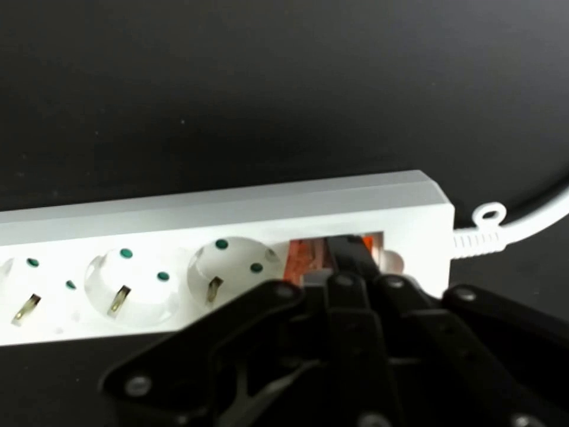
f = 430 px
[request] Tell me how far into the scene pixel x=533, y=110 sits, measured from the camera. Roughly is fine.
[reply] 7 inches
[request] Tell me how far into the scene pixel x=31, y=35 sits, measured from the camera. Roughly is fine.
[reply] 7 inches
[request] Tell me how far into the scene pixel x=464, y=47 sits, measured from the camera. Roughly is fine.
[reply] 7 inches
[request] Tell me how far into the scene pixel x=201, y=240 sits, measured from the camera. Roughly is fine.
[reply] 7 inches
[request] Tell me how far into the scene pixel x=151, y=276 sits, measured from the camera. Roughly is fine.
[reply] 8 inches
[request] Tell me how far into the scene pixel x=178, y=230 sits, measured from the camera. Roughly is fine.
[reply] 7 inches
